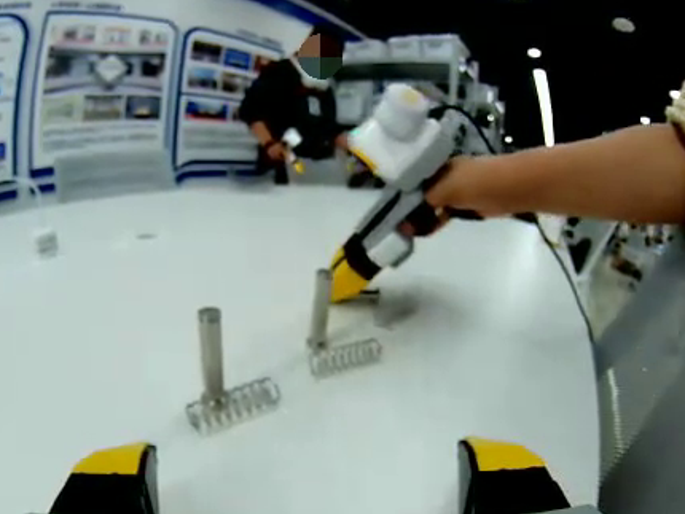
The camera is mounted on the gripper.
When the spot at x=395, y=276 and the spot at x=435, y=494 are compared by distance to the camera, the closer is the spot at x=435, y=494.
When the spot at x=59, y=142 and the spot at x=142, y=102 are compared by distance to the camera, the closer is the spot at x=59, y=142.
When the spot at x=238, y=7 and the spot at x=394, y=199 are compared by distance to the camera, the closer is the spot at x=394, y=199.
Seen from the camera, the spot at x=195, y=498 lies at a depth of eleven centimetres.
